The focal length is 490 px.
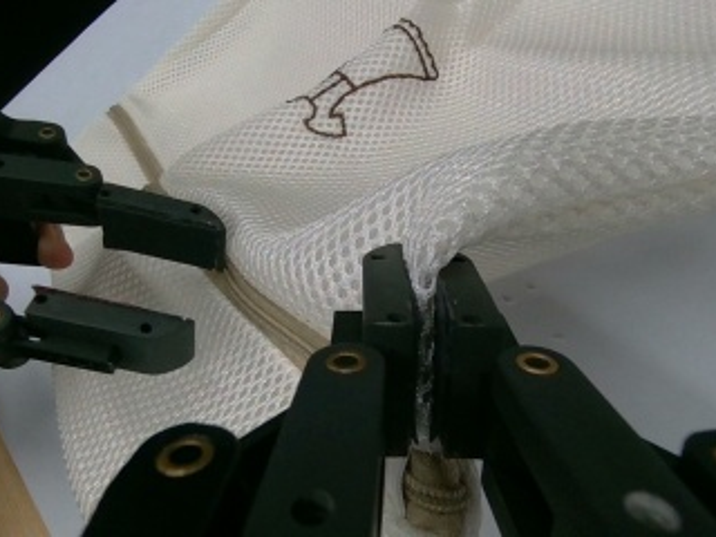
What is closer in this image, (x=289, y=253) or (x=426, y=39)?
(x=289, y=253)

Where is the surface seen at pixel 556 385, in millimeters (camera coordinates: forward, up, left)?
(64, -16, -27)

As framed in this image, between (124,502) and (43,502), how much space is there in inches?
8.84

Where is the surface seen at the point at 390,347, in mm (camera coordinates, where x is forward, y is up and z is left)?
(78, -13, -5)

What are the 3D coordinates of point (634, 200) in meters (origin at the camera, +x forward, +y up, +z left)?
(0.103, 0.015, -0.060)

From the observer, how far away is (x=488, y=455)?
7.5cm

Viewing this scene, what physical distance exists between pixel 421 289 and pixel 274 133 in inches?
6.63

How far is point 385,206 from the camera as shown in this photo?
118mm

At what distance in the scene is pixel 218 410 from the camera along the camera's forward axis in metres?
0.169

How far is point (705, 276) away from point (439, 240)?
0.121m

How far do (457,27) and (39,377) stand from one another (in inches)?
11.06

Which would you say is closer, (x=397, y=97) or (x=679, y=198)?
(x=679, y=198)

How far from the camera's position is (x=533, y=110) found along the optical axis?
203 mm

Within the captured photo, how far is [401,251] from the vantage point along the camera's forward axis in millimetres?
105

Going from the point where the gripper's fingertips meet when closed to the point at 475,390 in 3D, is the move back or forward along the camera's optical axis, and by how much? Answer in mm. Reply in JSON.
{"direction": "back", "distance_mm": 35}

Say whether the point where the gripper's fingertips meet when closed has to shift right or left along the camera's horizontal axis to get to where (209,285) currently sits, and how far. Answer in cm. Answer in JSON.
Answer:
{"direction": "left", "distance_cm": 7.0}

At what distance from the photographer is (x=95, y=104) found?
36.7cm

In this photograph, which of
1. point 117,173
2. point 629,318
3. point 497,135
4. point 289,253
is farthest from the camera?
point 117,173

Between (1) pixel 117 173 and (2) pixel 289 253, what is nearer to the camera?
(2) pixel 289 253

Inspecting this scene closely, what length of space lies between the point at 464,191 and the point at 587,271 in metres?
0.101

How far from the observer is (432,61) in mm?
235

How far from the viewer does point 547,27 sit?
218 mm

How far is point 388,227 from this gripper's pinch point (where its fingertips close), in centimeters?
1.7

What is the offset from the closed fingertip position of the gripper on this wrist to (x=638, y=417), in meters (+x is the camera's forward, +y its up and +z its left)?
(0.038, -0.041, -0.077)

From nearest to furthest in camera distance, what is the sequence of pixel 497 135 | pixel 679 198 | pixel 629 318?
pixel 679 198 → pixel 629 318 → pixel 497 135

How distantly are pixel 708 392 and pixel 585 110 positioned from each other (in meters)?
0.112

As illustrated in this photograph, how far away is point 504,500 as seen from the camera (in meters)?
0.068
